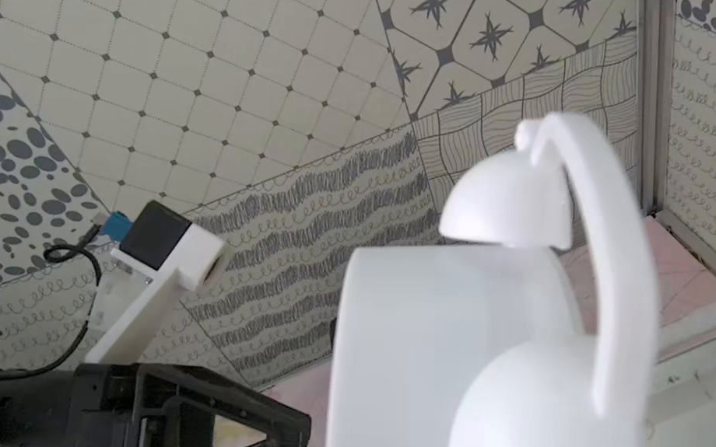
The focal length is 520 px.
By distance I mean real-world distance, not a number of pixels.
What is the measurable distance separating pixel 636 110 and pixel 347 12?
0.415 m

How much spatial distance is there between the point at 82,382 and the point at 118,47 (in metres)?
0.388

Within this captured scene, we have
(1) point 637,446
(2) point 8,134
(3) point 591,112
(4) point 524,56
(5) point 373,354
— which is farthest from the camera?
(3) point 591,112

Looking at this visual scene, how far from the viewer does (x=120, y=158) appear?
614 millimetres

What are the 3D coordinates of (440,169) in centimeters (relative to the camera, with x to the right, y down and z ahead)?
(11.3, -6.5, 68.4)

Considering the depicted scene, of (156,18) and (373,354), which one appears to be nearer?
(373,354)

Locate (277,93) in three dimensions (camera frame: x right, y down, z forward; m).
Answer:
(-0.078, -0.127, 0.604)

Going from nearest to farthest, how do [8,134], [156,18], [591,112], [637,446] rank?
[637,446], [156,18], [8,134], [591,112]

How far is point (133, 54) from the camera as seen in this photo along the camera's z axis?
1.854 feet

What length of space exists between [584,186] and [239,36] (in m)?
0.547

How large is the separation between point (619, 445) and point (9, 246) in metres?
0.711

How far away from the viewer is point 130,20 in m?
0.549

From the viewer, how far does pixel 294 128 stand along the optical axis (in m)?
0.627

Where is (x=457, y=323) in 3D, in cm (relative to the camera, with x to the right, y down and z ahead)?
(1.6, 1.5, 8.1)

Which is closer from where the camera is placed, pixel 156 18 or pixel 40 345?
pixel 156 18

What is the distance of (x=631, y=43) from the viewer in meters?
0.642

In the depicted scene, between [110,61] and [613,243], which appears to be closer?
[613,243]

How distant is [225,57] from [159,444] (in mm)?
415

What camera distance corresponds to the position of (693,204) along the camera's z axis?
26.55 inches

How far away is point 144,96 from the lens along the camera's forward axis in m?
0.585

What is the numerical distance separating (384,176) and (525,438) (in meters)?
0.620

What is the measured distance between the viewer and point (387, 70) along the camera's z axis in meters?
0.609

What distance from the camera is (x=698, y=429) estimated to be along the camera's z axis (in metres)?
0.193
